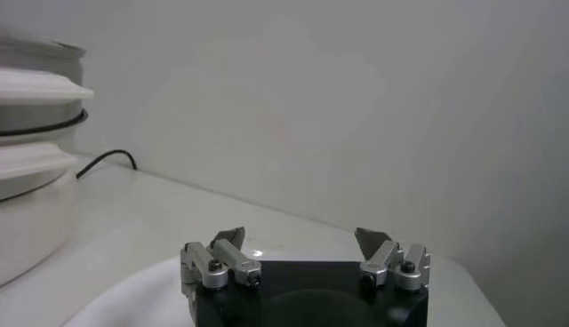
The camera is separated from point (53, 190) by 29.5 cm.
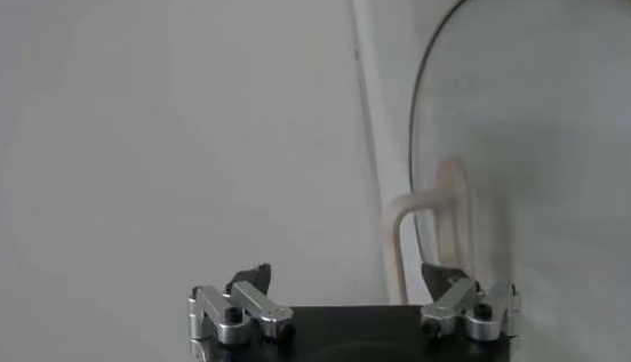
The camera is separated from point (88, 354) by 52.3 cm.
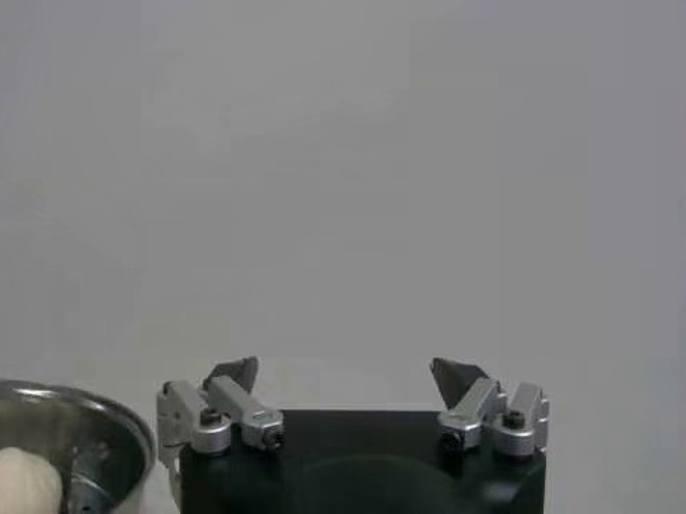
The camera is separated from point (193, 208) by 60.7 cm.
